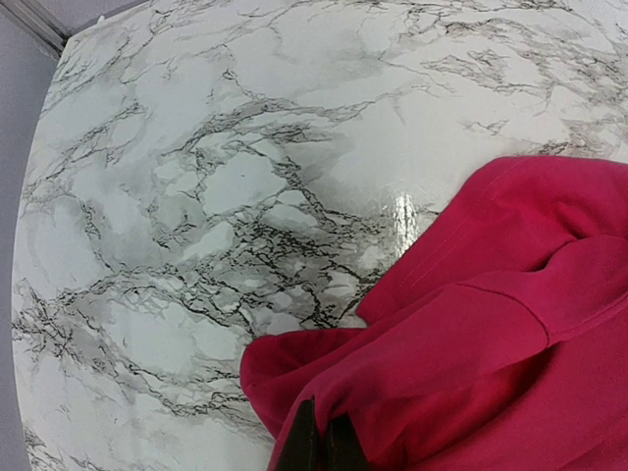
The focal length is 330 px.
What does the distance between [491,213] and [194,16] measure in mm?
306

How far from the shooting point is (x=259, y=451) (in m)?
0.180

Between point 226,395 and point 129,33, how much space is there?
0.355m

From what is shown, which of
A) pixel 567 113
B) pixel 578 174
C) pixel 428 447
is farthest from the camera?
pixel 567 113

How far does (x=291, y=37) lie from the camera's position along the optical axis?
22.8cm

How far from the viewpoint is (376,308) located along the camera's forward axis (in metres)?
0.182

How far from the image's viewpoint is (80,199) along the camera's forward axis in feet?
0.759

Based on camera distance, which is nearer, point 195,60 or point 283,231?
point 283,231

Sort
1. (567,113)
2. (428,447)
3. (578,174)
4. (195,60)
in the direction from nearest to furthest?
(428,447) < (578,174) < (567,113) < (195,60)

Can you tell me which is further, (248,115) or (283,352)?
(248,115)

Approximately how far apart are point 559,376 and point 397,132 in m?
0.175

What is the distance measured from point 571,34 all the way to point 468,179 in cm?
20.5

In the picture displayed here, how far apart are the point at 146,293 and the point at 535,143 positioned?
29.1 centimetres

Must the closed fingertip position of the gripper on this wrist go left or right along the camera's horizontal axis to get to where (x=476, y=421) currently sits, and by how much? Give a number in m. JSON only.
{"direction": "right", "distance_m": 0.076}

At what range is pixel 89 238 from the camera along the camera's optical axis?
0.732 feet

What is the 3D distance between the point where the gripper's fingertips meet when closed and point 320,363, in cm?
6.5

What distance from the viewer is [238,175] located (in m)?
0.213

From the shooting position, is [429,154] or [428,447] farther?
[429,154]

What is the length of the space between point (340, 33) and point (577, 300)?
244 millimetres

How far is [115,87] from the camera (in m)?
0.248

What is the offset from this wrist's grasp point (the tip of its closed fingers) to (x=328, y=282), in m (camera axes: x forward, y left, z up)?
(0.100, -0.004, 0.030)

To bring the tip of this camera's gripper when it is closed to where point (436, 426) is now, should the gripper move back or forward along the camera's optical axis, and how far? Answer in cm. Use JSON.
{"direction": "forward", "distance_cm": 4.3}

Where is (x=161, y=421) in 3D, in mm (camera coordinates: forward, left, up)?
(191, 112, -126)

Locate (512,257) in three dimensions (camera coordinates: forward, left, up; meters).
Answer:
(0.167, -0.110, -0.009)

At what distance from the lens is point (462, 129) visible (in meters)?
0.198

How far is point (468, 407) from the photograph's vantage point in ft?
0.446

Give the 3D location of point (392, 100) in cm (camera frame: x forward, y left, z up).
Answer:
(20.8, -4.9, 9.6)
